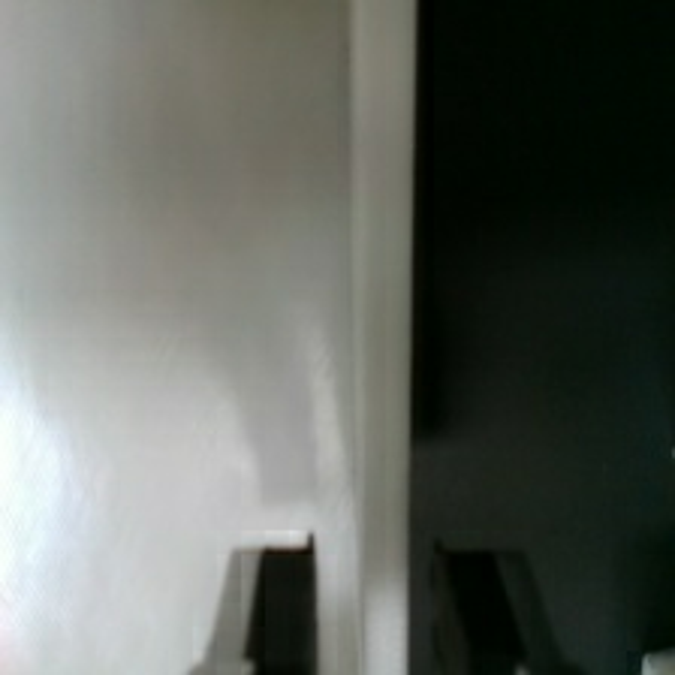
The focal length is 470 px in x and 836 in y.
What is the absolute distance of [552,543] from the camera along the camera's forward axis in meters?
0.109

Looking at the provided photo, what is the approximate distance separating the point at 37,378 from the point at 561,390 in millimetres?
109

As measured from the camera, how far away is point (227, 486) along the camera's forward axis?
10.2cm

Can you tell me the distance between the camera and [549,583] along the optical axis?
11.2 centimetres

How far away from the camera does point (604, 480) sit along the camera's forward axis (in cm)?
10.7

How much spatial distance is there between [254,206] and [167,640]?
0.062 metres

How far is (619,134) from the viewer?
9.2 cm

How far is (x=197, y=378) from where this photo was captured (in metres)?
0.098

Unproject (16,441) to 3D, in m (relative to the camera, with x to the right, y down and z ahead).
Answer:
(-0.068, 0.013, 0.099)

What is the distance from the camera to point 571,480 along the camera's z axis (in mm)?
106

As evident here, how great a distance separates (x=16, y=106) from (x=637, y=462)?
0.434ft

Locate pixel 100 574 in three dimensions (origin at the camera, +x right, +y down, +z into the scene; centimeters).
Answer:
(-5.3, 3.0, 10.6)

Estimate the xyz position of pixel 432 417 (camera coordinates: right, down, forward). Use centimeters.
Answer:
(1.9, 1.0, 9.9)

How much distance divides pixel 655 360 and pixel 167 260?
0.333 ft

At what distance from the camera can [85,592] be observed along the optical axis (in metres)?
0.107

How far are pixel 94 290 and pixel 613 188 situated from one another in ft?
0.335

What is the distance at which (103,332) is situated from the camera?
0.312 feet

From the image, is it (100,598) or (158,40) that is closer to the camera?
(158,40)

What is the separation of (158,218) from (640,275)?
97mm
